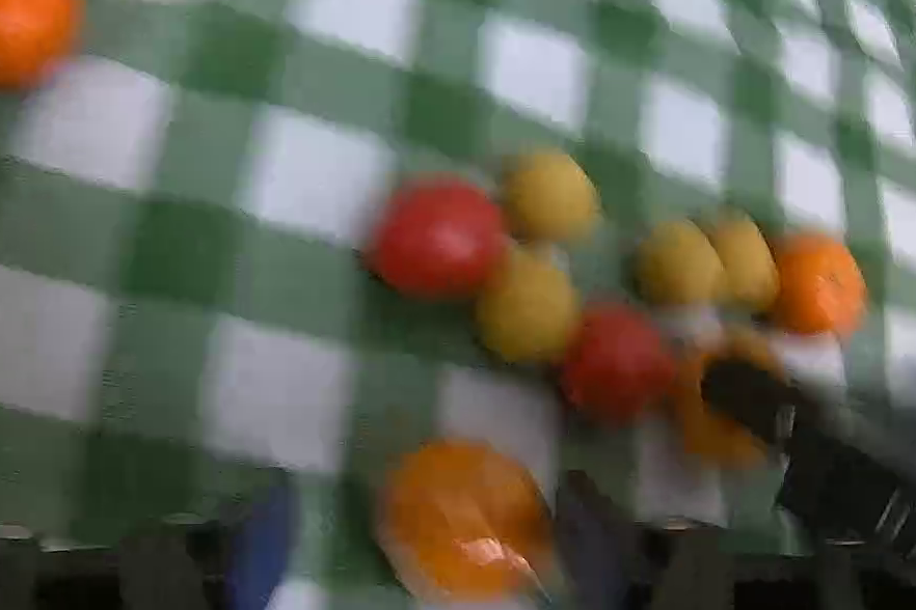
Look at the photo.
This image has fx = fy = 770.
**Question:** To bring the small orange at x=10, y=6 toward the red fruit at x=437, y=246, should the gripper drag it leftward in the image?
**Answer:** no

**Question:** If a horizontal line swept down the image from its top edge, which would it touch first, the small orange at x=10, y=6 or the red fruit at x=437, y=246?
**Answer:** the small orange

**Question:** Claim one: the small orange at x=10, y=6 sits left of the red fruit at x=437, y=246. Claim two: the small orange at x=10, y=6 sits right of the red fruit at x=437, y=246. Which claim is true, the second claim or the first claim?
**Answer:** the first claim

